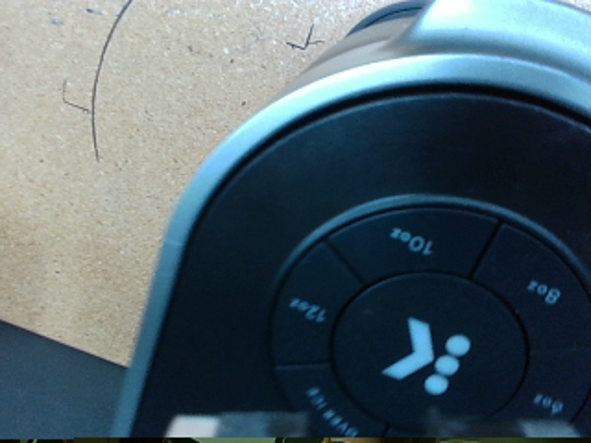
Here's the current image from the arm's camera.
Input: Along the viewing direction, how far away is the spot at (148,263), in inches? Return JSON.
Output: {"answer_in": 19}
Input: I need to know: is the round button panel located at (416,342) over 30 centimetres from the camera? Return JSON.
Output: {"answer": false}
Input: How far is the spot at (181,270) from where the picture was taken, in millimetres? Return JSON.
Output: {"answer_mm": 119}
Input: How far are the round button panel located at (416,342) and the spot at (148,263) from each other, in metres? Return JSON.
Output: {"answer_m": 0.41}
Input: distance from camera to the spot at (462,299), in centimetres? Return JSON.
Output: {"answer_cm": 11}
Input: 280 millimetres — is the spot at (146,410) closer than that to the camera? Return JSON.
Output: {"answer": true}
